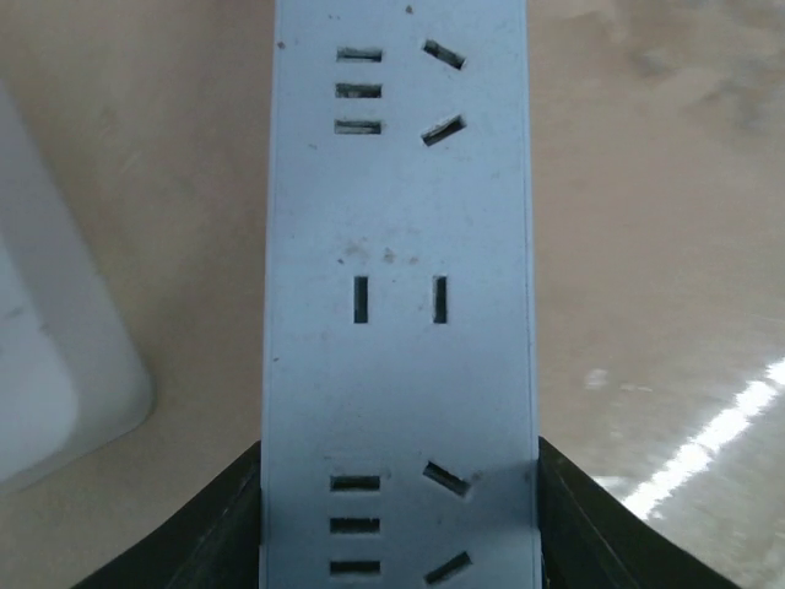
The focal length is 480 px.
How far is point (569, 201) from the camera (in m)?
0.130
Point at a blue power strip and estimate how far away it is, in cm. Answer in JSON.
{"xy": [399, 282], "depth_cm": 7.7}
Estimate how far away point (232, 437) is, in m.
0.123
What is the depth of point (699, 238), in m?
0.130
